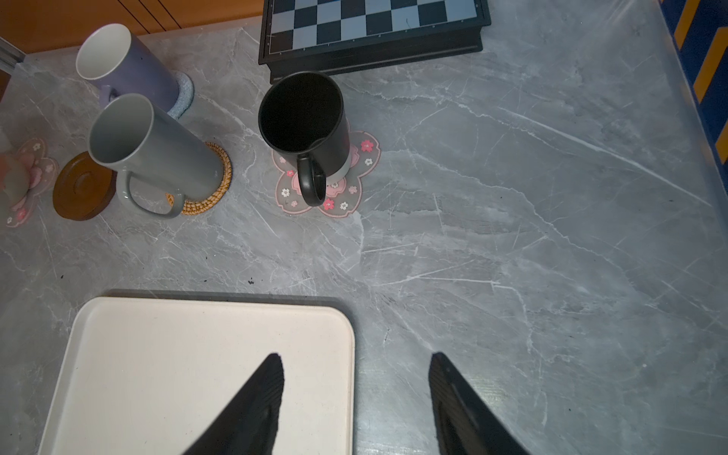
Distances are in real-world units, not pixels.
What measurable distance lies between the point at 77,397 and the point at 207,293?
20.3 cm

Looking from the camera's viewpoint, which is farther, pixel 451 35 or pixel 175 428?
pixel 451 35

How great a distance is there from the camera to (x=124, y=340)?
1.095ft

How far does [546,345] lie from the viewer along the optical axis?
25.9 centimetres

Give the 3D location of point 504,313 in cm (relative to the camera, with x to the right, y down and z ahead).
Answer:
(15.9, 9.3, 27.2)

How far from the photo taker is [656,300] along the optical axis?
0.830 ft

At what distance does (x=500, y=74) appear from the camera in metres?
0.34

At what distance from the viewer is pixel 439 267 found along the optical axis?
0.29m

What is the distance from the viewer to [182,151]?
0.30 meters

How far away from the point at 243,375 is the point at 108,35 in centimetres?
47.6

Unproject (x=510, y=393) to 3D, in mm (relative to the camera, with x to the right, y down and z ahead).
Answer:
(155, 161, 254)

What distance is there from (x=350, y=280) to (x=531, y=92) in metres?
0.32

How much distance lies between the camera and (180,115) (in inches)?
16.48

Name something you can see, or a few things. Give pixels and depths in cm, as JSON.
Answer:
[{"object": "brown coaster", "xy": [80, 189], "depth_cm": 40.6}]

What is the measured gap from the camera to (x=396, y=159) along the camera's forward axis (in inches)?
13.25

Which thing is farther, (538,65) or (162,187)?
(538,65)

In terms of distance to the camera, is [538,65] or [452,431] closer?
[452,431]

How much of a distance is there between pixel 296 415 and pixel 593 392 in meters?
0.30
